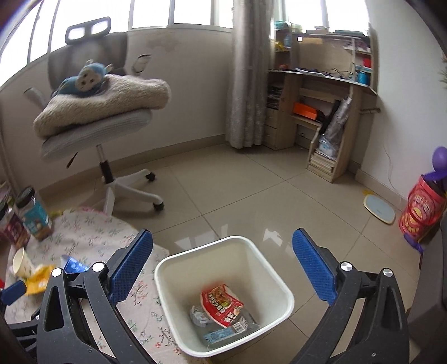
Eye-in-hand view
How far back from the lens is the white bin seen at 275,276 (centimetres)? Leave out the unit. -> 29.1
How much distance separates the camera from the red noodle cup seen at 222,305 (centimetres)? Leave out the unit. -> 37.6
Distance between the white bin seen at 275,276 and the red noodle cup seen at 222,305 please
I need it in centimetres. Leave out the unit. -> 19.6
For this image, is the camera closer to the surface at 328,92 or not, when compared with the surface at 123,182? True or false? -> false
Along the viewing direction, how far away is the surface at 331,89 (centimetres)? Leave out the unit. -> 103.2
From where this photo was taken, how far away is the surface at 258,132 (centimetres)? Leave out the unit. -> 137.8
What's the depth of the surface at 260,123 in this frame (centimetres)? Leave out the unit. -> 133.9
Camera-wise, the surface at 313,140 or the surface at 308,202, which is closer? -> surface at 308,202
